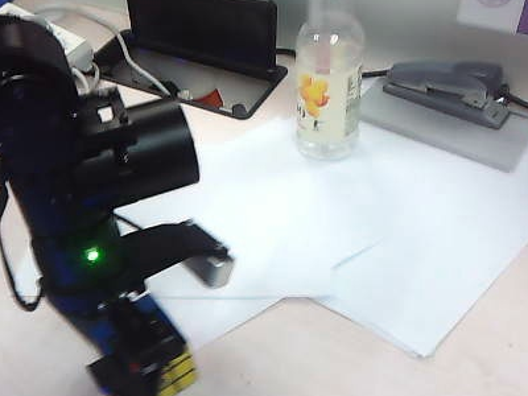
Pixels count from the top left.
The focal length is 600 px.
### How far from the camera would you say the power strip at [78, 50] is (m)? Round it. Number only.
0.78

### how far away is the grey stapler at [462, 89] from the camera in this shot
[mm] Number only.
658

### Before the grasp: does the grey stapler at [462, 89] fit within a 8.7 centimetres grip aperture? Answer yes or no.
yes

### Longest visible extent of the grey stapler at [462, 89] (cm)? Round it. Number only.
12

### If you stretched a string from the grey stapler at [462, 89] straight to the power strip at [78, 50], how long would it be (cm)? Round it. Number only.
47

